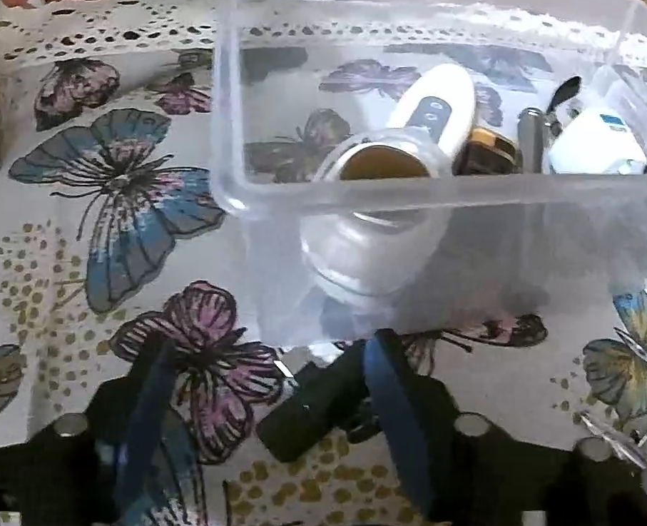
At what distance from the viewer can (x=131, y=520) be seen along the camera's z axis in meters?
0.098

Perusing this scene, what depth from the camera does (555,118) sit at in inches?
8.22

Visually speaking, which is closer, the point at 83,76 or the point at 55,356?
the point at 55,356

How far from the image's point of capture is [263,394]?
0.123m

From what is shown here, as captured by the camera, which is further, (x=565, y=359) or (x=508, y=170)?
(x=508, y=170)

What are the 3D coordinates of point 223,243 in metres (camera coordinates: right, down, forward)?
(-0.034, -0.006, 0.146)

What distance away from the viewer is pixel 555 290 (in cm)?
13.2

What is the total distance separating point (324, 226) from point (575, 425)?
0.385 feet

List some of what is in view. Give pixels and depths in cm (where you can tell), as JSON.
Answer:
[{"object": "clear plastic bin", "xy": [520, 198]}, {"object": "butterfly-print cloth", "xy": [128, 198], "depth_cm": 15.2}]

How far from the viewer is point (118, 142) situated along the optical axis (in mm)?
164

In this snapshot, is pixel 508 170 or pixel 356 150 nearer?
pixel 356 150

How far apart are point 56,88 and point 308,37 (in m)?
0.136

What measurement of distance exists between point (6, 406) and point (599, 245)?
7.30 inches

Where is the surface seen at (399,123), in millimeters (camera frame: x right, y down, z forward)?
(31, -54, 165)

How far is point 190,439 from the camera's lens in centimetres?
11.4

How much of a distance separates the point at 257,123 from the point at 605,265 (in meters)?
0.153

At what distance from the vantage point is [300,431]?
0.117 meters

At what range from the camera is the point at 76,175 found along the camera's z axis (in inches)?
6.02
